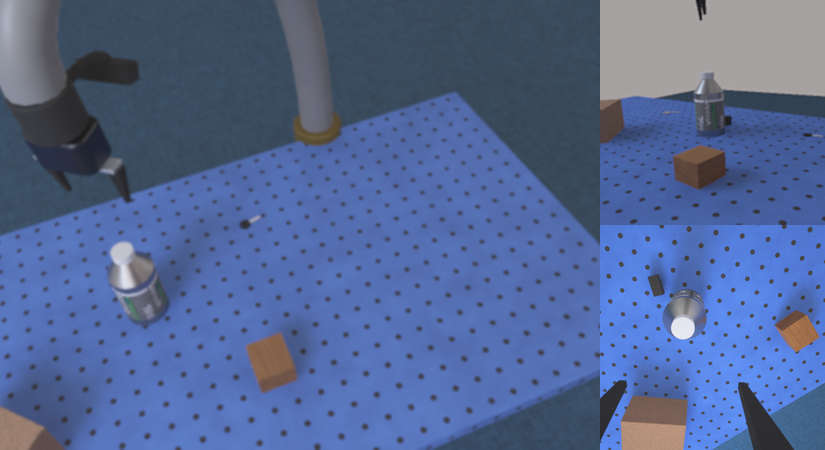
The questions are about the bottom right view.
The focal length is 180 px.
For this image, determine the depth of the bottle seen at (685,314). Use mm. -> 243
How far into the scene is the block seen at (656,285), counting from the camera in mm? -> 321
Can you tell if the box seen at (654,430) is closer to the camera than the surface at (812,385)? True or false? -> True
